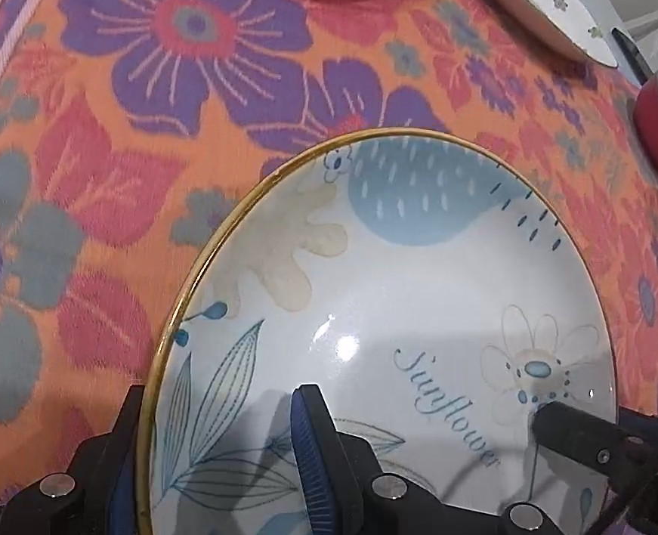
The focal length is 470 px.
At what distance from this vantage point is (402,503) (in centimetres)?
7.6

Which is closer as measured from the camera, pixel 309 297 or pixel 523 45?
pixel 309 297

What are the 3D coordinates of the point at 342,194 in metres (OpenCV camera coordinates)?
(0.004, -0.022, 0.138)

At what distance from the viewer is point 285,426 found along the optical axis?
0.12m

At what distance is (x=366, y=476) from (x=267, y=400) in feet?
0.14

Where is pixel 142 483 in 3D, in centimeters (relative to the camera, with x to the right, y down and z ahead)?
(-3.7, 4.5, 8.3)

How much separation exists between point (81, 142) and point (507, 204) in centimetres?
15.8

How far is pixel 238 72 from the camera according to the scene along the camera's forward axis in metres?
0.18

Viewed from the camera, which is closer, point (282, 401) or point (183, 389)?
point (183, 389)

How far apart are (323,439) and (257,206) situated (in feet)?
0.19

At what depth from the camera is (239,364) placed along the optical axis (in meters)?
0.12

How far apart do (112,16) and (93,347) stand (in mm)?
137

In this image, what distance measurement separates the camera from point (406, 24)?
0.25m

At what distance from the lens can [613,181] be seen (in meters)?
0.31

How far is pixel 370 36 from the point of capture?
22.6 cm

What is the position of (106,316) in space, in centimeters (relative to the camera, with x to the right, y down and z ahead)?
(-6.5, 1.5, 12.5)

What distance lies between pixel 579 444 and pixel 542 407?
0.088ft

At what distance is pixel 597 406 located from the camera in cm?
17.8

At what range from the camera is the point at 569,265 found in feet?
0.60

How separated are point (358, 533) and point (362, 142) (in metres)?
0.10

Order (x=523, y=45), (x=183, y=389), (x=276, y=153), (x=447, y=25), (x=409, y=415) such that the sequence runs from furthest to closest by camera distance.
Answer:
1. (x=523, y=45)
2. (x=447, y=25)
3. (x=276, y=153)
4. (x=409, y=415)
5. (x=183, y=389)

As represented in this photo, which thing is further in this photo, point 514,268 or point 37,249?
point 514,268

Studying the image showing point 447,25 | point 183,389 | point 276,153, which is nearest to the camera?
point 183,389
